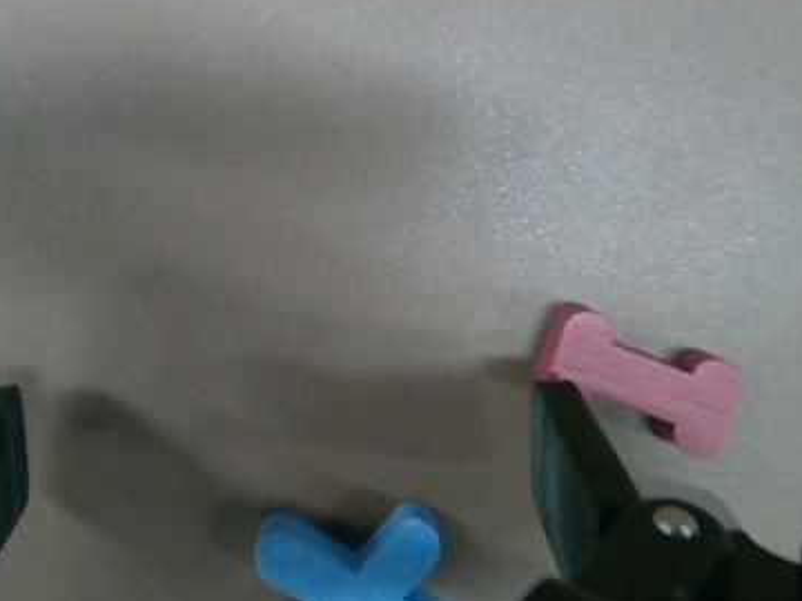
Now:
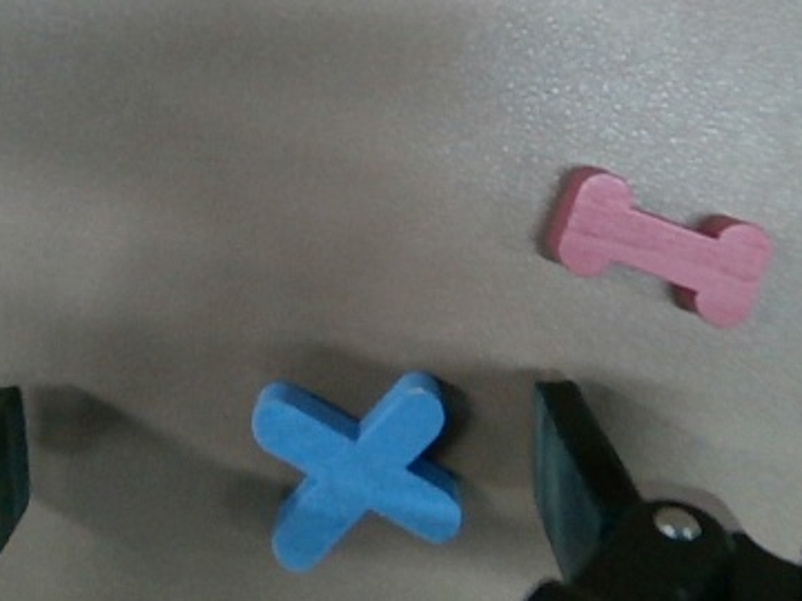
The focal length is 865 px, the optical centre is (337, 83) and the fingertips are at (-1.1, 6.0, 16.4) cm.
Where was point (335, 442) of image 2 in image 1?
[336, 574]
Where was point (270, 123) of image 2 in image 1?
[258, 219]
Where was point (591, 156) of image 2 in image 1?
[574, 293]
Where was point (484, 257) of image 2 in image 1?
[475, 387]
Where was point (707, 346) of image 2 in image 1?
[685, 474]
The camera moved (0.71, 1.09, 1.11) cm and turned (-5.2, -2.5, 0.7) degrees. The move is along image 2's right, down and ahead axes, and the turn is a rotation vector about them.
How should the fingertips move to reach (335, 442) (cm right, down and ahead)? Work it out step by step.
Same point in image 1: (336, 574)
Lens distortion: small
Corrected for the turn = (336, 574) rotated by (5.2, 2.5, -0.7) degrees = (378, 475)
Parallax in x = 378 − 335 = 43 px
Pixels from centre = 378 − 337 = 41 px
Depth = (focal length × move right − pixels from centre × move ahead) / parallax = (865 × 0.71 − 41 × 1.11) / 43 = (614.15 − 45.51) / 43 = 568.64 / 43 = 13.2 cm
Right of the camera = (x − centre x) × depth / focal length = (335 − 337) × 13.2 / 865 = 0.0 cm
Down from the camera = (y − centre y) × depth / focal length = (442 − 83) × 13.2 / 865 = 5.5 cm
Offset = (right, down, depth) − fingertips = (0.0, 5.5, 13.2) − (-1.1, 6.0, 16.4) = (1.1, -0.5, -3.2) cm
Between the fingers? maybe
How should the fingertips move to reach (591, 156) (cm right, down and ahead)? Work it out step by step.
Same point in image 1: (574, 293)
Lens distortion: small
Corrected for the turn = (574, 293) rotated by (5.2, 2.5, -0.7) degrees = (613, 210)
Parallax in y = 210 − 156 = 54 px
Pixels from centre = 210 − 83 = 127 px
Depth = (focal length × move down − pixels from centre × move ahead) / parallax = (865 × 1.09 − 127 × 1.11) / 54 = (942.85 − 140.97) / 54 = 801.88 / 54 = 14.8 cm
Right of the camera = (x − centre x) × depth / focal length = (591 − 337) × 14.8 / 865 = 4.3 cm
Down from the camera = (y − centre y) × depth / focal length = (156 − 83) × 14.8 / 865 = 1.2 cm
Offset = (right, down, depth) − fingertips = (4.3, 1.2, 14.8) − (-1.1, 6.0, 16.4) = (5.4, -4.8, -1.6) cm
Between the fingers? no
